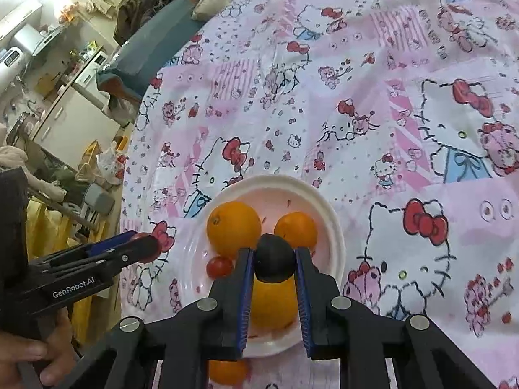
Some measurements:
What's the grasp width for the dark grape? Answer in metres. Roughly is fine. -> 0.02 metres
